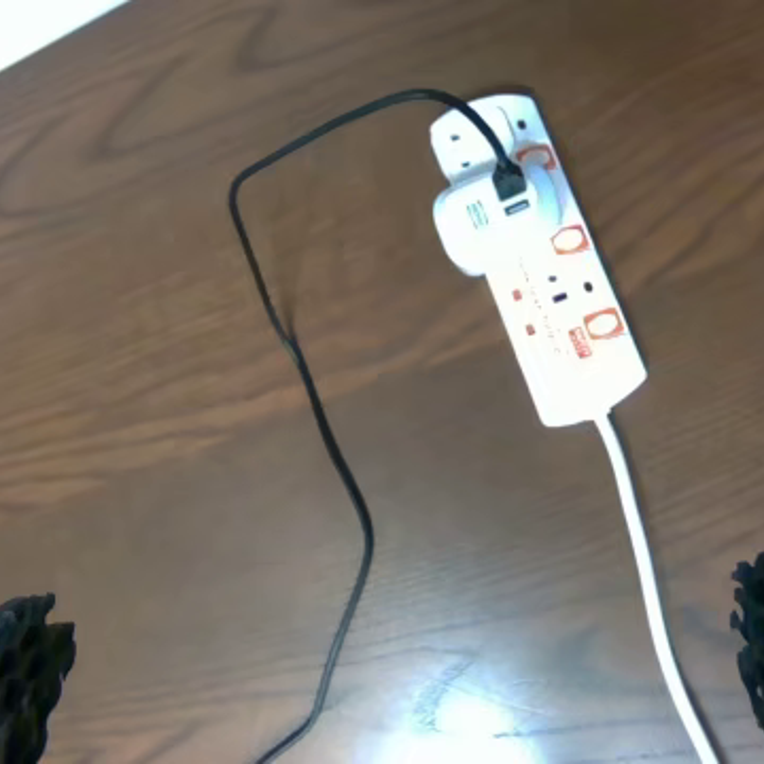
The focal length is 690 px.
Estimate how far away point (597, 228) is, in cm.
42.5
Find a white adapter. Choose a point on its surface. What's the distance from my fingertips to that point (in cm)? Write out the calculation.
Where the fingertips would meet: pixel (370, 631), depth ≈ 9.5 cm
White adapter: pixel (516, 240), depth ≈ 38.1 cm
Ahead = object depth - fingertip depth = 38.1 - 9.5 = 28.6 cm
Right of the fingertips ≈ 8.1 cm
Down from the fingertips ≈ -11.1 cm
Straight-line distance = √(ahead² + right² + down²) = √(28.6² + 8.1² + (-11.1)²) = 31.7 cm
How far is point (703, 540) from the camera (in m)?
0.40
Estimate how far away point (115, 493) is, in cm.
49.8
